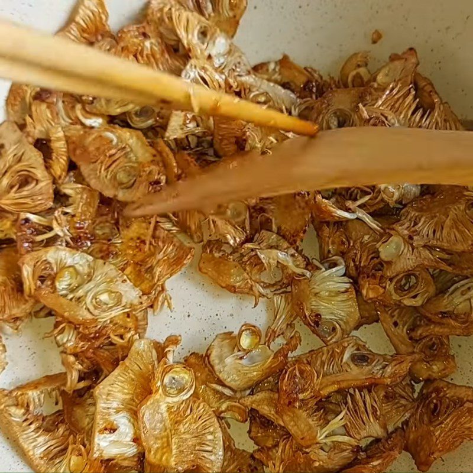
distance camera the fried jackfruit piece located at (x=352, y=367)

Approximately 0.340 meters.

